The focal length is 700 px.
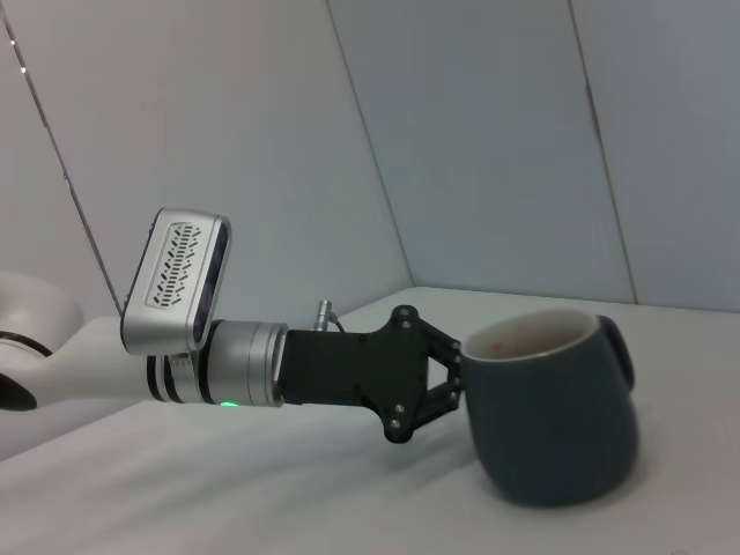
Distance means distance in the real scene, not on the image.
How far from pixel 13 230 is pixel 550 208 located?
22.24 inches

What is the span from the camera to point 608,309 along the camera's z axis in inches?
25.97

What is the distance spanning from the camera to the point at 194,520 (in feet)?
1.589

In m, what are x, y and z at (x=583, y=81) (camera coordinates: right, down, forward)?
(0.177, -0.171, 0.609)

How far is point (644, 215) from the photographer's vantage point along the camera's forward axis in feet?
1.987

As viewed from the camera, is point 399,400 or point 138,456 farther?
point 138,456

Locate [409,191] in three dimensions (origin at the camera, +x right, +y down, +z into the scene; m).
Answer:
(0.041, -0.114, 0.903)

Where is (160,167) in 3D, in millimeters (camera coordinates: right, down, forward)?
(-254, -131, 822)

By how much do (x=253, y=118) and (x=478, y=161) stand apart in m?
0.292

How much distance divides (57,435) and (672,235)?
665 millimetres

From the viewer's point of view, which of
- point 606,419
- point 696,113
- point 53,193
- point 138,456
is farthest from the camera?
point 53,193

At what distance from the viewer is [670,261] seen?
600 mm

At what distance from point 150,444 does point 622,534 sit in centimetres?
45.9

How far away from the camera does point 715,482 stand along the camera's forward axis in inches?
14.19

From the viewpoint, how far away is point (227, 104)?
33.60 inches

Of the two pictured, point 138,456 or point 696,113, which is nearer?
point 696,113

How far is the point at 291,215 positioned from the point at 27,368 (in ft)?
1.547

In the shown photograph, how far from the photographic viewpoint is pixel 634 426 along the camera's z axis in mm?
392

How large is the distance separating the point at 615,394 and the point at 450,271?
0.513 metres

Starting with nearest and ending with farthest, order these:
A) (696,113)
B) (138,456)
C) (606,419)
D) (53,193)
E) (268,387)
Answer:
1. (606,419)
2. (268,387)
3. (696,113)
4. (138,456)
5. (53,193)

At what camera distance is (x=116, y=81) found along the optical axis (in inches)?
31.23

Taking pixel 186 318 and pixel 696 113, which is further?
pixel 696 113

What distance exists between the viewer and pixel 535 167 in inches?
27.34
